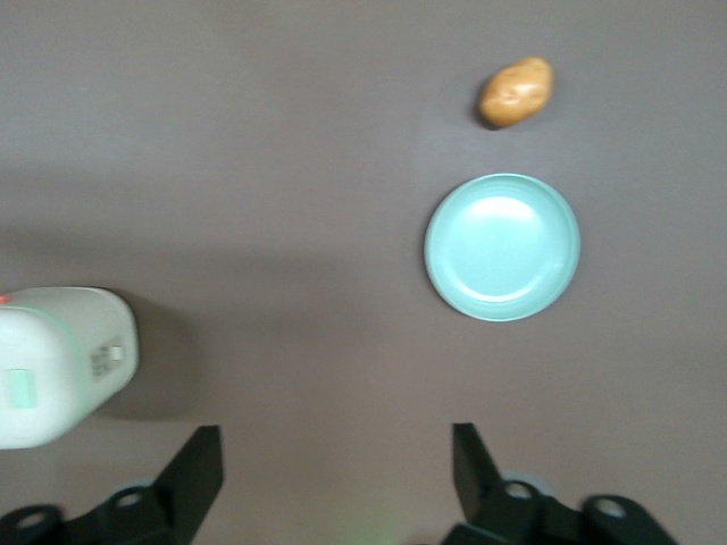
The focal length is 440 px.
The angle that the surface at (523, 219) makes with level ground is 2 degrees.
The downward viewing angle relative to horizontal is 80 degrees.
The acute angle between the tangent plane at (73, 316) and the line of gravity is 5 degrees.
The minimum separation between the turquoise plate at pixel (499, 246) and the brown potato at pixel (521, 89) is 0.058 metres.
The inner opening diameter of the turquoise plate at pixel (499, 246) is 0.185 metres.
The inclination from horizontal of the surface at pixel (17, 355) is 5 degrees.
